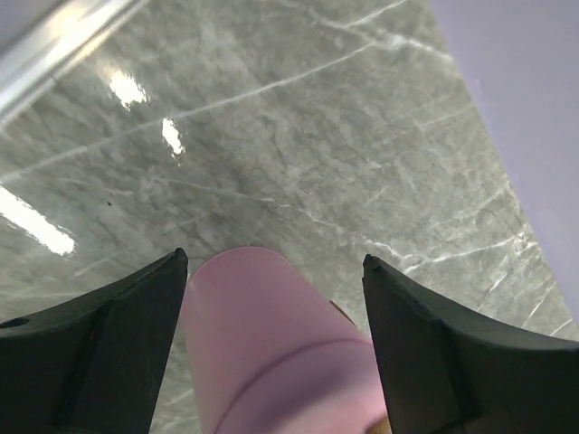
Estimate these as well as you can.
How far are the fingers' ends from the pink container at pixel (282,365)? Write numbers in words. Five centimetres
